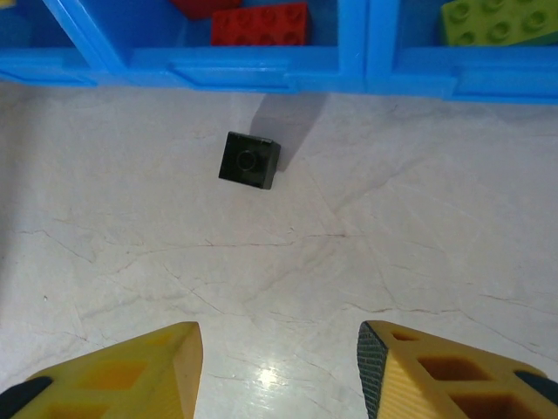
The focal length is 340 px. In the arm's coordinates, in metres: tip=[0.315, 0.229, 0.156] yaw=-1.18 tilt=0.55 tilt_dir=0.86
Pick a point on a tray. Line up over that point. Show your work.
Tray: pixel (261, 68)
Going straight down, the gripper lands at: (335, 267)
Gap right in the picture ≈ -0.031 m
Gap up in the picture ≈ 0.114 m
Picture right, in the arm's axes = (cos(yaw), sin(yaw)) = (cos(-1.18), sin(-1.18)) = (0.381, -0.925)
Picture up, in the arm's axes = (-sin(yaw), cos(yaw)) = (0.925, 0.381)
Move = gap right * picture right + gap up * picture up = -0.031 * (0.381, -0.925) + 0.114 * (0.925, 0.381) = (0.094, 0.072) m
Target = tip + move = (0.315, 0.229) + (0.094, 0.072) = (0.409, 0.301) m
Distance to move = sqrt(0.094^2 + 0.072^2) = 0.118 m
Lined up before moving (within 0.02 m)? 0.118 >= 0.02, so no
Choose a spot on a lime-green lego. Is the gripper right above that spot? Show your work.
Lime-green lego: pixel (499, 22)
Going straight down, the gripper lands at: (335, 267)
Gap right in the picture ≈ 0.090 m
Gap up in the picture ≈ 0.134 m
Picture right, in the arm's axes = (cos(yaw), sin(yaw)) = (cos(-1.18), sin(-1.18)) = (0.381, -0.925)
Picture up, in the arm's axes = (-sin(yaw), cos(yaw)) = (0.925, 0.381)
Move = gap right * picture right + gap up * picture up = 0.090 * (0.381, -0.925) + 0.134 * (0.925, 0.381) = (0.158, -0.032) m
Target = tip + move = (0.315, 0.229) + (0.158, -0.032) = (0.473, 0.197) m
Distance to move = sqrt(0.158^2 + (-0.032)^2) = 0.161 m
Lined up (within 0.02 m)? 0.161 >= 0.02, so no
